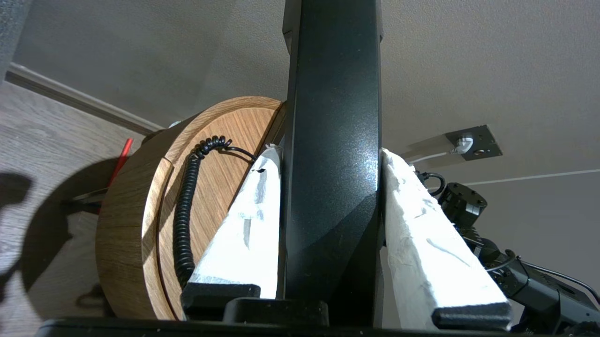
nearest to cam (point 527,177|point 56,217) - point 56,217
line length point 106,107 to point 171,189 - 58 centimeters
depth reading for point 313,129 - 11 centimeters
